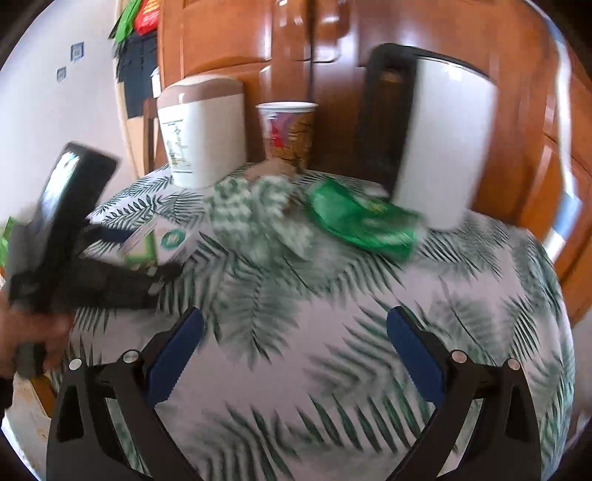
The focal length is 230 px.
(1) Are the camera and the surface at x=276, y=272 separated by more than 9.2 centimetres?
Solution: yes
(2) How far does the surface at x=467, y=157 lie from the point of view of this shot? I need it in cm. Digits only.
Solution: 20.8
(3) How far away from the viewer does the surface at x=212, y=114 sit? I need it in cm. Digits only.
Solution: 30.0
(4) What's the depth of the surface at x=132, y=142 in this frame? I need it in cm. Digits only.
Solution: 136.0
